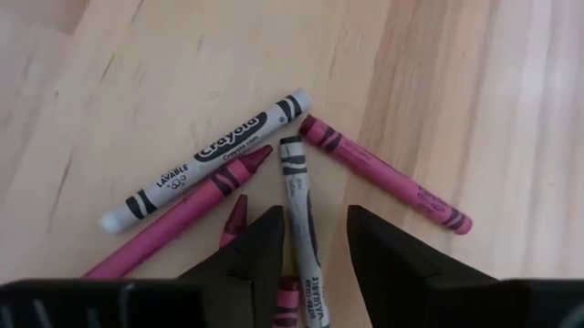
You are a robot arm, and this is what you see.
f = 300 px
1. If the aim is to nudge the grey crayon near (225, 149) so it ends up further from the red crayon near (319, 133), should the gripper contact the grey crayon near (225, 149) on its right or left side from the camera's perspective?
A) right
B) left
A
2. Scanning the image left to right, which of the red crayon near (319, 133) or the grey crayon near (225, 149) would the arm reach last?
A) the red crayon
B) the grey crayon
A
